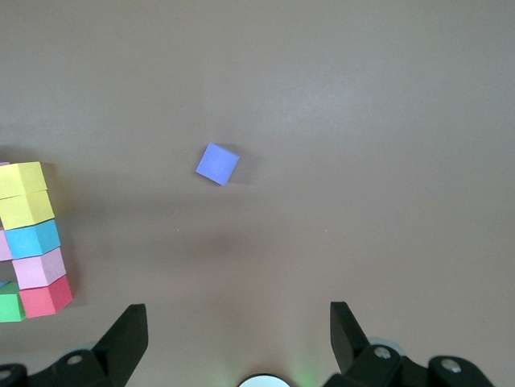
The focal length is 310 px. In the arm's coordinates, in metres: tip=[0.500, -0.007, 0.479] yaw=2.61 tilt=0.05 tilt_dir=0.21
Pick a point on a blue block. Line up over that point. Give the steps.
Blue block: pixel (217, 165)
Spot straight below the gripper: (260, 188)
Offset right in the picture ~ -0.077 m
Offset up in the picture ~ 0.051 m
Picture right, in the arm's axes = (cos(yaw), sin(yaw)) = (cos(2.61), sin(2.61)) = (-0.862, 0.507)
Picture up, in the arm's axes = (-sin(yaw), cos(yaw)) = (-0.507, -0.862)
Move = offset right * picture right + offset up * picture up = -0.077 * (-0.862, 0.507) + 0.051 * (-0.507, -0.862) = (0.041, -0.083) m
New position = tip + move = (0.500, -0.007) + (0.041, -0.083) = (0.541, -0.090) m
Length of the move = sqrt(0.041**2 + (-0.083)**2) = 0.093 m
Lined up before the move (within 0.02 m)? 0.093 >= 0.02, so no
